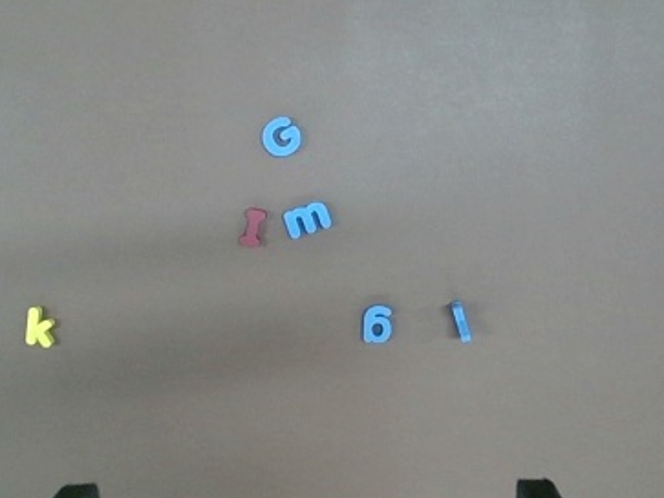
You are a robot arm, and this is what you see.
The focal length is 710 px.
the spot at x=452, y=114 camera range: 0.585 m
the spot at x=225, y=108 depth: 0.594 m
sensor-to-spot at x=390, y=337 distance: 0.616 m
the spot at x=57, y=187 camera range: 0.612 m
